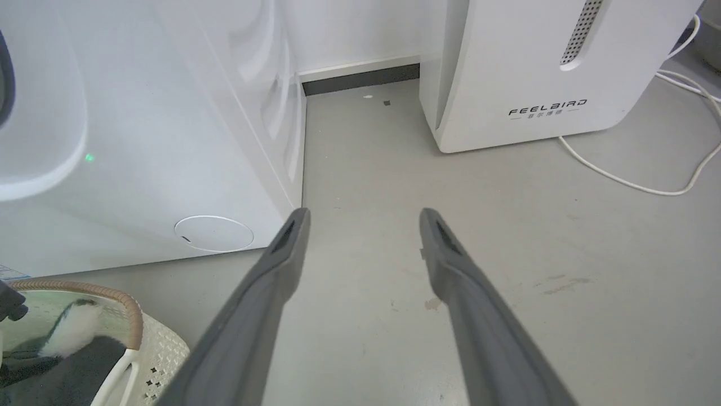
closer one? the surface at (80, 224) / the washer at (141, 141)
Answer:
The washer at (141, 141), it seems.
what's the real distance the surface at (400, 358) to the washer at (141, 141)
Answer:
Close to 408 millimetres.
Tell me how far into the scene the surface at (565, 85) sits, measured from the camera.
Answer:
It's about 460 millimetres away.
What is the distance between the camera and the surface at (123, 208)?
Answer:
Roughly 362 millimetres from the viewpoint.
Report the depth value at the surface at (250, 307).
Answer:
The surface at (250, 307) sits about 70 millimetres away.
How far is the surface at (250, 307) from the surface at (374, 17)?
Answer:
~774 millimetres
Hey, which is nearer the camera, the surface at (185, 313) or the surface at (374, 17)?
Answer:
I'd say the surface at (185, 313).
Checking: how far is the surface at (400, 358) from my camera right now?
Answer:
It's roughly 379 millimetres from the lens.
